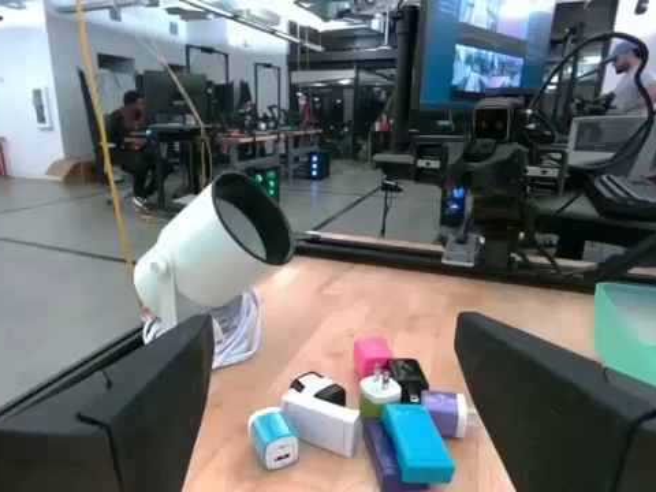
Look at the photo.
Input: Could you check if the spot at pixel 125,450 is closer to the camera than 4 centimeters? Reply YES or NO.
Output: NO
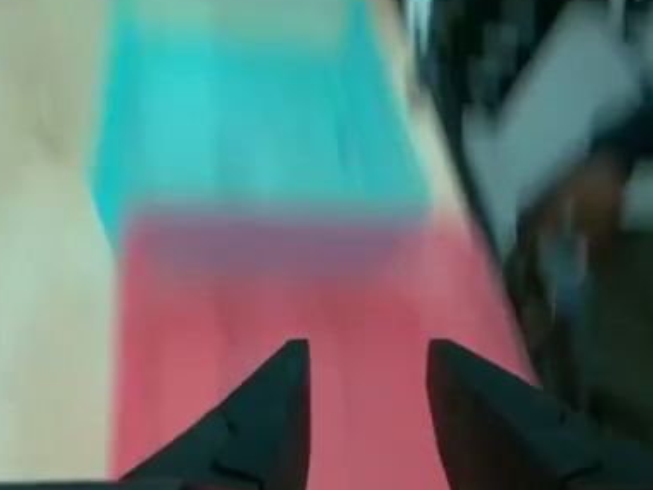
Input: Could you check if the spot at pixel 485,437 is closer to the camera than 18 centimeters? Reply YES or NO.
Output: YES
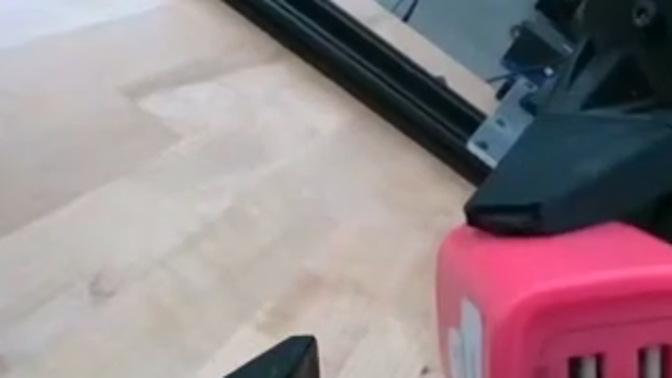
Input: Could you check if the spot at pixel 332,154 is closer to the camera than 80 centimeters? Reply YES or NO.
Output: YES
